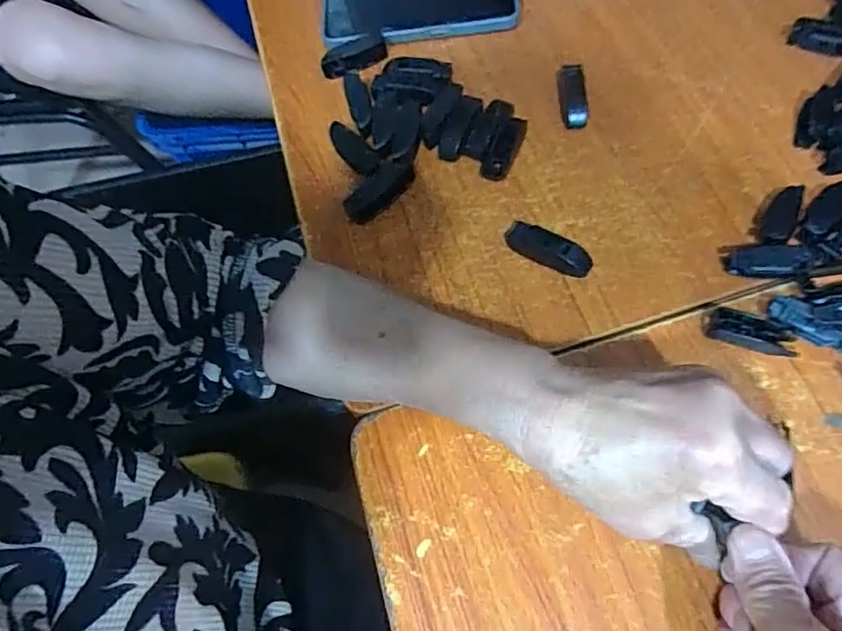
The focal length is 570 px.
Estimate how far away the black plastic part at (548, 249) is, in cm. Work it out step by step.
Opposite edges: (505, 231), (592, 268)
Physical span ≈ 6.1 cm
Span in the image = sqrt((592 - 505)^2 + (268 - 231)^2) = 95 px
Depth = focal length * physical span / span in the image = 570 * 6.1 / 95 = 36.6 cm
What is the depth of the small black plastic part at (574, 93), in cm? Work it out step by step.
Opposite edges: (568, 64), (577, 130)
Physical span ≈ 5.0 cm
Span in the image = sqrt((577 - 568)^2 + (130 - 64)^2) = 67 px
Depth = focal length * physical span / span in the image = 570 * 5.0 / 67 = 42.5 cm
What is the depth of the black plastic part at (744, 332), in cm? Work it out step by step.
Opposite edges: (703, 323), (794, 349)
Physical span ≈ 5.6 cm
Span in the image = sqrt((794 - 703)^2 + (349 - 323)^2) = 95 px
Depth = focal length * physical span / span in the image = 570 * 5.6 / 95 = 33.6 cm
